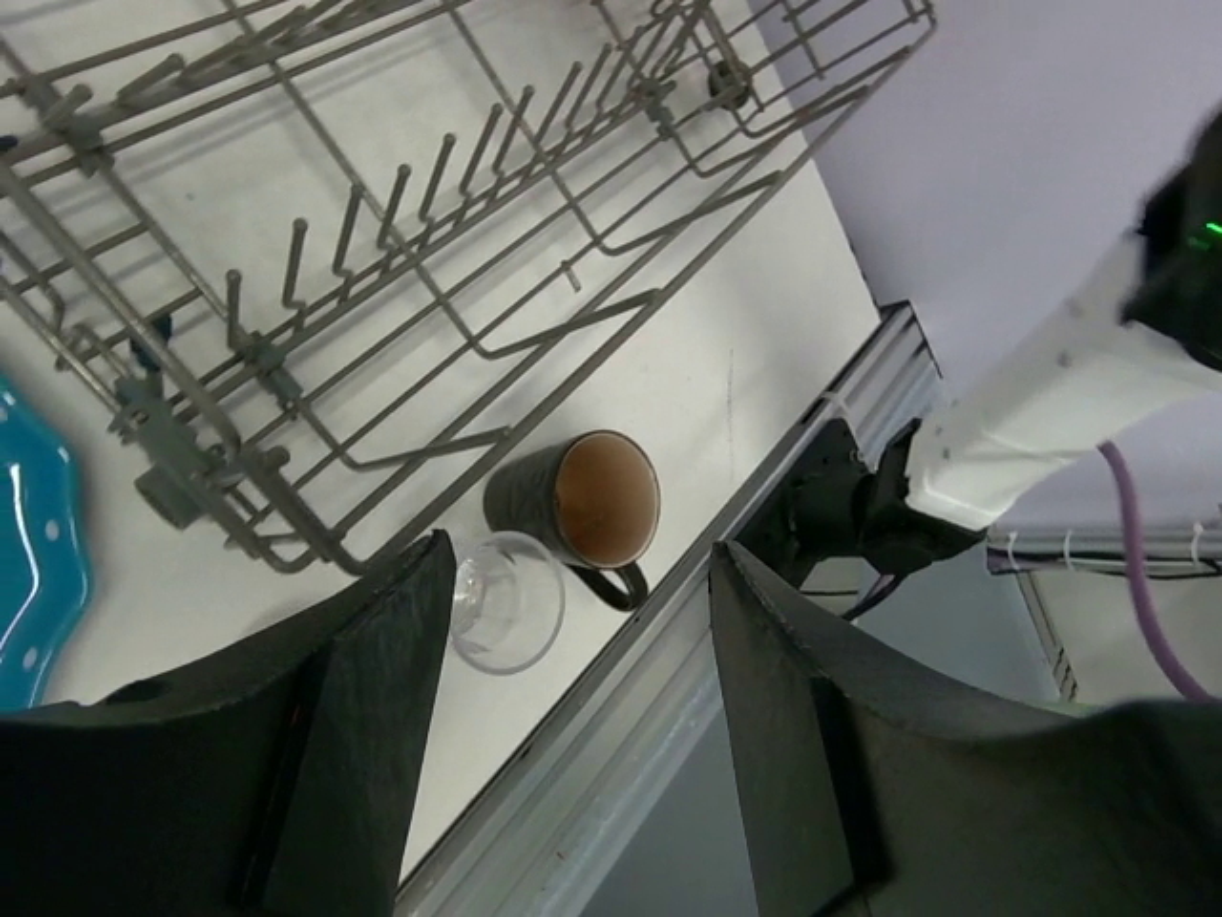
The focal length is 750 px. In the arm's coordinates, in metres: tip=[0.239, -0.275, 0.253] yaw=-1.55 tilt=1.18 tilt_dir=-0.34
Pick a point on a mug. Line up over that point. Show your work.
Mug: pixel (583, 495)
Spot straight below the gripper: (244, 568)
Error right in the picture ≈ 0.167 m
Error up in the picture ≈ 0.045 m
Picture right, in the arm's axes = (cos(yaw), sin(yaw)) = (cos(-1.55), sin(-1.55)) = (0.021, -1.000)
Picture up, in the arm's axes = (-sin(yaw), cos(yaw)) = (1.000, 0.021)
Move = error right · picture right + error up · picture up = 0.167 · (0.021, -1.000) + 0.045 · (1.000, 0.021) = (0.049, -0.166) m
New position = tip + move = (0.239, -0.275) + (0.049, -0.166) = (0.288, -0.441) m
Distance to move = √(0.049² + (-0.166)²) = 0.173 m
Lined up before the move (within 0.02 m)? 0.173 ≥ 0.02, so no
